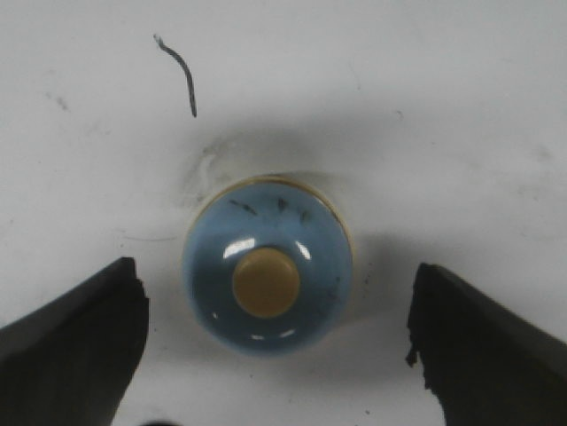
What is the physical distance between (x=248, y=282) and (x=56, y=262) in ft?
0.298

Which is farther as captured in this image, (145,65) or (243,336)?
(145,65)

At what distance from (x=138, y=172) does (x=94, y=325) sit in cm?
9.5

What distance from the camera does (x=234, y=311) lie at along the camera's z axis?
0.130m

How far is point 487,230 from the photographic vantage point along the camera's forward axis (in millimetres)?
170

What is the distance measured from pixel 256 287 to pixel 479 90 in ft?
0.381

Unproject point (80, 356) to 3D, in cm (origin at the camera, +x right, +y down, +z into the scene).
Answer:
(-3.7, 3.0, 8.0)

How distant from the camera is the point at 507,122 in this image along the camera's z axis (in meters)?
0.170

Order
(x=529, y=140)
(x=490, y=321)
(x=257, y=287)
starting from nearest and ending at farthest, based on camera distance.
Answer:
(x=490, y=321) → (x=257, y=287) → (x=529, y=140)

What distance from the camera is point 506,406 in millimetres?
77

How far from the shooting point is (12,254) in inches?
6.77

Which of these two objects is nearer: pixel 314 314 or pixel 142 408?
pixel 314 314

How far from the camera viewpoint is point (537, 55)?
170 mm

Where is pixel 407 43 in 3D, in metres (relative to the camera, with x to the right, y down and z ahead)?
(0.048, -0.058, 0.171)

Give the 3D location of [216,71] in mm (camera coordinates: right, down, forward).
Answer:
(-27, -48, 172)

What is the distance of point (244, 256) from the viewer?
0.419ft

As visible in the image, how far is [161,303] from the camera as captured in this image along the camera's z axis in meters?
0.171

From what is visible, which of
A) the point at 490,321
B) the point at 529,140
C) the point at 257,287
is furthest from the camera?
the point at 529,140

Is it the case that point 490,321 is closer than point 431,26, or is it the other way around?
point 490,321

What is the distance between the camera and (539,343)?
7.4 centimetres

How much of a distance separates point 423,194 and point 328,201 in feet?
0.123

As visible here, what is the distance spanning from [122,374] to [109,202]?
0.293 feet

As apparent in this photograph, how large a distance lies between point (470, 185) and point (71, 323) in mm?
146
